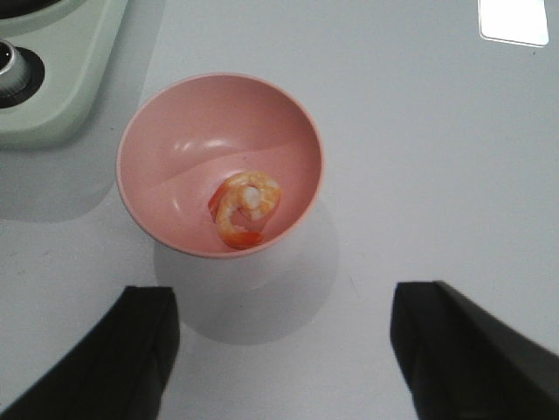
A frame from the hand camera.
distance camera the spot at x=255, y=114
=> 32.4 cm or so.
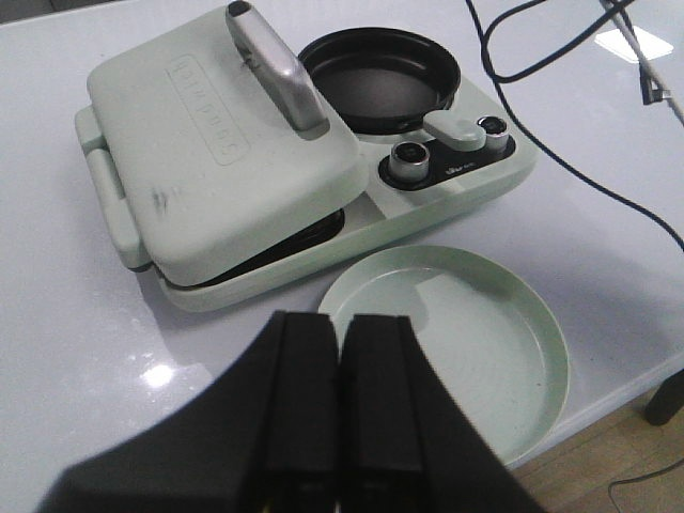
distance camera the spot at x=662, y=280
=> 44.9 cm or so.
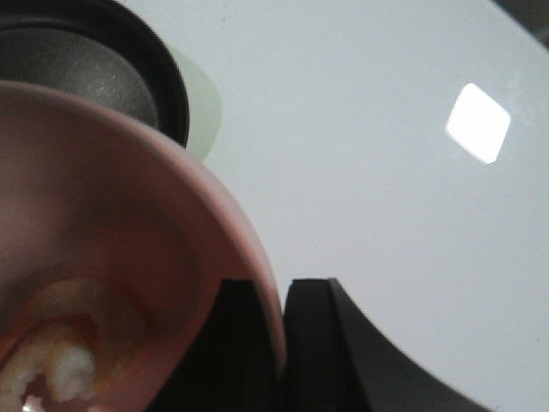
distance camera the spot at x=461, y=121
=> 47.8 cm or so.
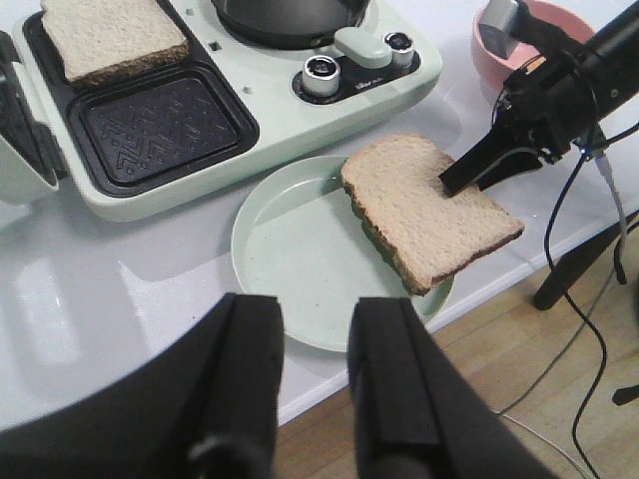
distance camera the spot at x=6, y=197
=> 30.7 cm or so.
